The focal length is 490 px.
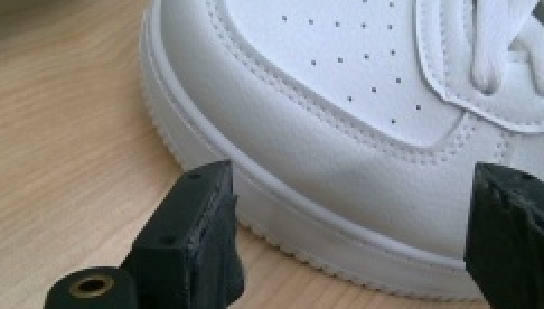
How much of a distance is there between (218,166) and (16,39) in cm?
11.4

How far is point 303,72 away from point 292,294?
0.07 meters

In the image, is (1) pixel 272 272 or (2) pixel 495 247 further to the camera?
(1) pixel 272 272

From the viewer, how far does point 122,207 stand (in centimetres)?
15.4

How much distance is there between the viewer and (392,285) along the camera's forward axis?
154mm

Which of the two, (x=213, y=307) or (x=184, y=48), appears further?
(x=184, y=48)

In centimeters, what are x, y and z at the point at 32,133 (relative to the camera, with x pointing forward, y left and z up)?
(15.9, 7.5, 0.6)

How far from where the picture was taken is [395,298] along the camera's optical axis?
0.16m

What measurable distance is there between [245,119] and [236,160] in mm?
13

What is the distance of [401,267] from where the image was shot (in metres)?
0.14

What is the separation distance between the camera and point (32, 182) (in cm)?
15.2

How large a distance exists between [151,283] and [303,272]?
9.3 cm

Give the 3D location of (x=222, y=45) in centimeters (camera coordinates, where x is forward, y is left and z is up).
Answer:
(12.8, 1.2, 2.8)

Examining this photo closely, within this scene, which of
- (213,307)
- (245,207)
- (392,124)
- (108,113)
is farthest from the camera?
(108,113)

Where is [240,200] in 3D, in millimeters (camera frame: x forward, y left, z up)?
(145, 9, -14)

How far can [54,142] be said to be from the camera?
0.16m

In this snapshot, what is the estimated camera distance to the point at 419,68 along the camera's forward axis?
12.7 centimetres

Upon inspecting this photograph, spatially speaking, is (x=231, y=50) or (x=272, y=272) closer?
(x=231, y=50)

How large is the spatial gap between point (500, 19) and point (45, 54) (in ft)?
0.48

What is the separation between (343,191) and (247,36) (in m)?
0.05

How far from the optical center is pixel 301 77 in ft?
0.42

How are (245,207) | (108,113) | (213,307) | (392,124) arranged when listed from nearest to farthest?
(213,307) < (392,124) < (245,207) < (108,113)

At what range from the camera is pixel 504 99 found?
12.2 cm
